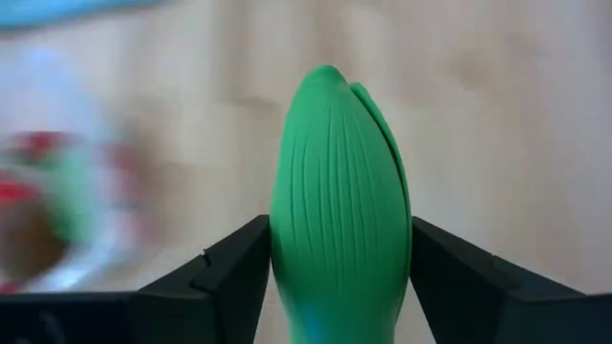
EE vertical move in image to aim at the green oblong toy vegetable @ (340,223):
up
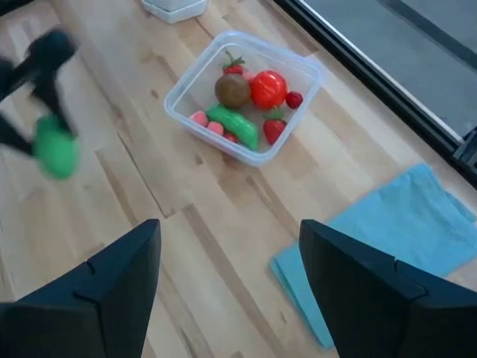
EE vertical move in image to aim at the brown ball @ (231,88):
up
